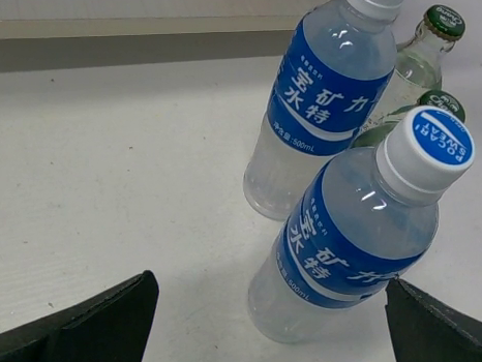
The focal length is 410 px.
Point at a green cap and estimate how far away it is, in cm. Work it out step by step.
Location: (443, 20)
Opposite edges: (427, 10), (462, 33)
Apparent size = sqrt((462 - 427)^2 + (33 - 10)^2) = 42 px
Real size: about 2.7 cm
Depth = focal length * real size / apparent size = 410 * 2.7 / 42 = 26.4 cm
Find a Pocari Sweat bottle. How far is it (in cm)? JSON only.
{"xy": [362, 223], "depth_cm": 16.5}
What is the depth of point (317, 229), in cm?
18.0
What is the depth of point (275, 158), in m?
0.287
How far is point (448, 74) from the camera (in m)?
0.513
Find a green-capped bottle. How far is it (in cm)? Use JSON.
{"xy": [443, 99], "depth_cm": 21.6}
